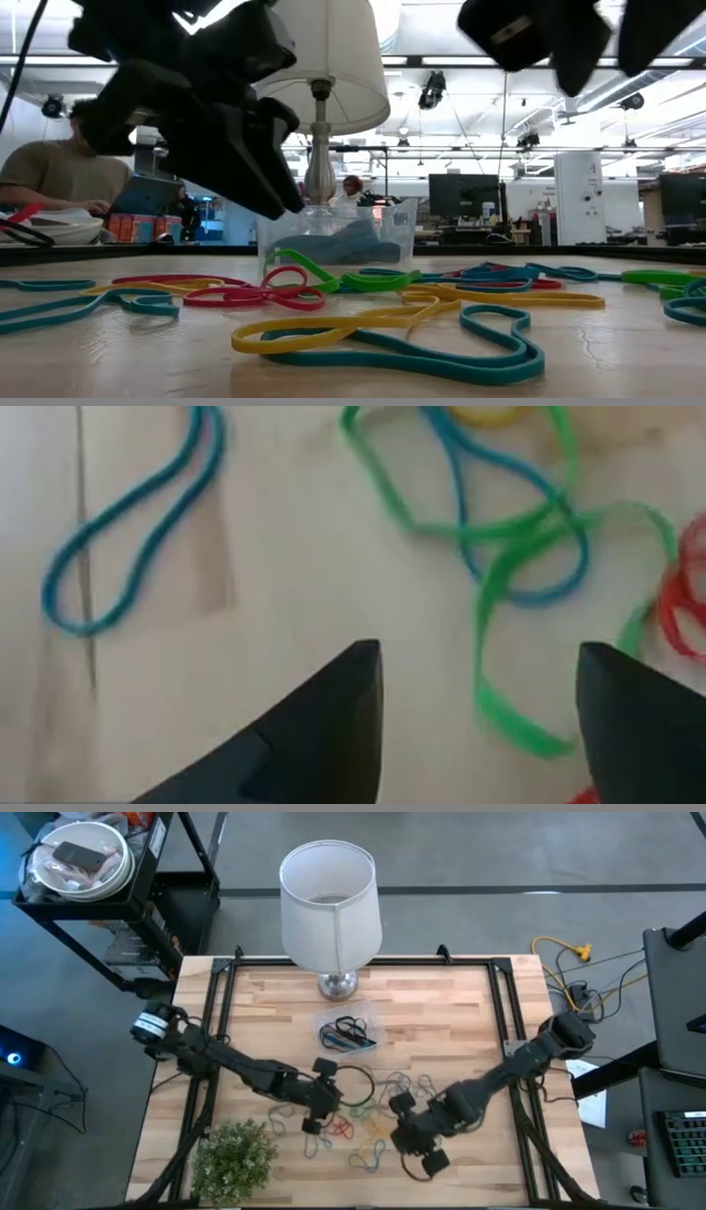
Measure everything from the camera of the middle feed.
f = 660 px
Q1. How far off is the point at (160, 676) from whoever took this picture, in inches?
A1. The camera is 7.3 in from the point at (160, 676).

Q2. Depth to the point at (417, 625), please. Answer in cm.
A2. It's about 16.7 cm away.

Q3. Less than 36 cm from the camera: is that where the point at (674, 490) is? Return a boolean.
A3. true

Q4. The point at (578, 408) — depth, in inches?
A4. 6.7 in.

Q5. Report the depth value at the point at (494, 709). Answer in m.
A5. Depth: 0.156 m.

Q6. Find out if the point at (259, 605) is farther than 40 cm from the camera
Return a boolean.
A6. false

